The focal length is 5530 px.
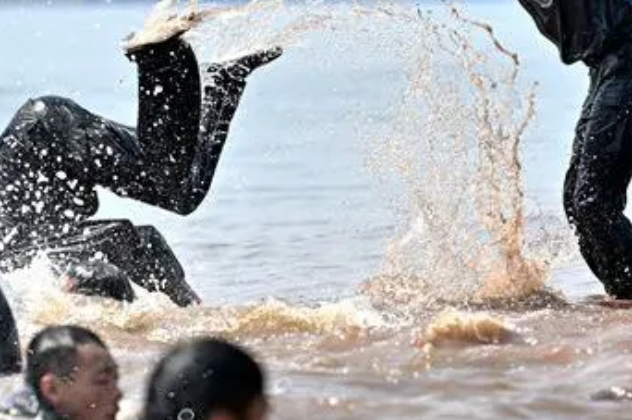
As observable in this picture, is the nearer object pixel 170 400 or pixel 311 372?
pixel 170 400

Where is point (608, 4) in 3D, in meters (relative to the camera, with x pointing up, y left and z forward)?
(0.92, -1.31, 24.83)

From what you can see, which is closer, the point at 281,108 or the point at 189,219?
the point at 189,219

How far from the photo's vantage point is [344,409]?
20151mm

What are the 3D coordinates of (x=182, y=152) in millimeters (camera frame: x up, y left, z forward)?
(279, 652, 26898)

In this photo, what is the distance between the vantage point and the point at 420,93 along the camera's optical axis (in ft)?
100

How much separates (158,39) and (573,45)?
7.52 ft

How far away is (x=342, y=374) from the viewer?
22.0m

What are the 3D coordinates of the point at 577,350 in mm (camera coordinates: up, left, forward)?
(-572, -1066, 22556)

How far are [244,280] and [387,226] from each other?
234 inches

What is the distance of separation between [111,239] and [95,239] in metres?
0.13

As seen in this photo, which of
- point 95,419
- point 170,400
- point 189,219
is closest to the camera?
point 170,400

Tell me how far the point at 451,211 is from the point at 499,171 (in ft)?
4.71

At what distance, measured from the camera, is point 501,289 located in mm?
27209

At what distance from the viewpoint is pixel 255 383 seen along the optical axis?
40.1 ft

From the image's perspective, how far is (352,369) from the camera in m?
22.3

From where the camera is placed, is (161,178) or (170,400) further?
(161,178)

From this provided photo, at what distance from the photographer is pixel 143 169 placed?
26.8m

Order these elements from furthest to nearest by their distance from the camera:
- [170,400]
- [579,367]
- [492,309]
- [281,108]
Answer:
[281,108], [492,309], [579,367], [170,400]

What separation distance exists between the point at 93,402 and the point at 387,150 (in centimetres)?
1366

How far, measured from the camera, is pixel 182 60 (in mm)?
26520

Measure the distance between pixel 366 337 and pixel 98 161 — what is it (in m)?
2.83

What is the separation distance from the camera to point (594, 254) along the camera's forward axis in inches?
1004
